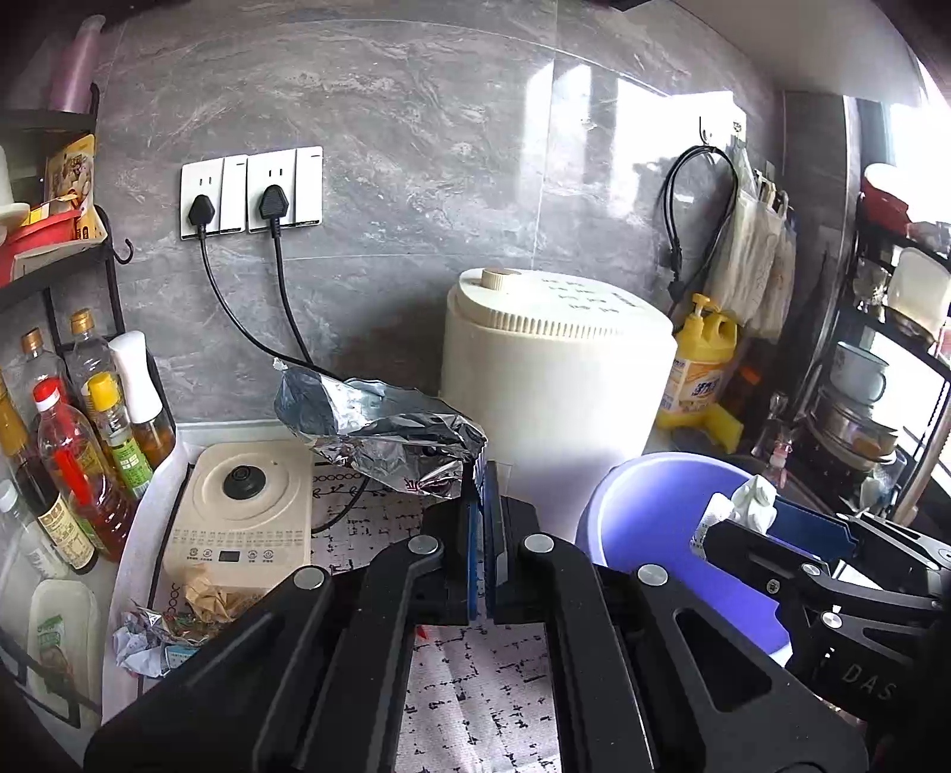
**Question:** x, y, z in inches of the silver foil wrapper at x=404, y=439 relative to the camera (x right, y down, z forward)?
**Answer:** (-0.9, 0.7, 4.6)

